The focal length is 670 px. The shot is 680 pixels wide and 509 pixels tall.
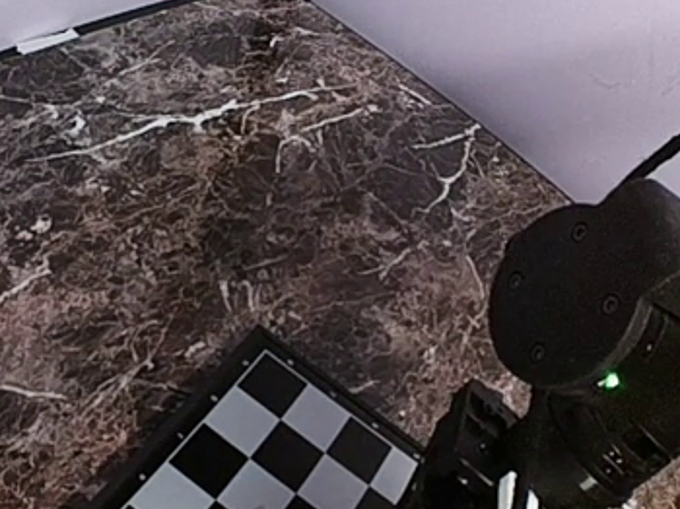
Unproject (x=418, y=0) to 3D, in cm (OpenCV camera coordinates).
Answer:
(10.0, -29.6, 75.1)

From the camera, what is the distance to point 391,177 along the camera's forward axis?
576 millimetres

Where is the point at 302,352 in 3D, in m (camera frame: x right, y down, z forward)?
(-0.024, 0.062, 0.423)

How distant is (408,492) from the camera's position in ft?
0.969

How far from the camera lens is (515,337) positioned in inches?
7.99

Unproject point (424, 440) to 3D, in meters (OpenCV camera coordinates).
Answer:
(0.056, 0.118, 0.416)

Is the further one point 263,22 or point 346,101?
point 263,22

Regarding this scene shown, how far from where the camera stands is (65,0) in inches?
21.65

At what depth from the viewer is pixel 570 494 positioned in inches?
9.65

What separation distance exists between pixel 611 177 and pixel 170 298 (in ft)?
1.726

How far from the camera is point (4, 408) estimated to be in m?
0.319

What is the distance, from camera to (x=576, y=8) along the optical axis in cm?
64.8

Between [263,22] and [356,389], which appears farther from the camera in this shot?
[263,22]

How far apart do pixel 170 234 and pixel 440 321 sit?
0.671ft

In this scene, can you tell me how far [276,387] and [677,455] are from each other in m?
0.225

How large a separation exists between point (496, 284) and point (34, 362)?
26.1cm

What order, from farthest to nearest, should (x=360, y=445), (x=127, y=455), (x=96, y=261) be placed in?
(x=96, y=261) → (x=360, y=445) → (x=127, y=455)

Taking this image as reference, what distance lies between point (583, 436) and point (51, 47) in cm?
51.1

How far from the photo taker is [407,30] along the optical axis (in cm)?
77.7

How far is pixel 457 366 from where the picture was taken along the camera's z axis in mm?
467

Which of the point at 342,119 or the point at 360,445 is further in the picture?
the point at 342,119

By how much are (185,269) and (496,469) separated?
0.823ft

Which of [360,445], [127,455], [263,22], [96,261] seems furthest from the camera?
[263,22]
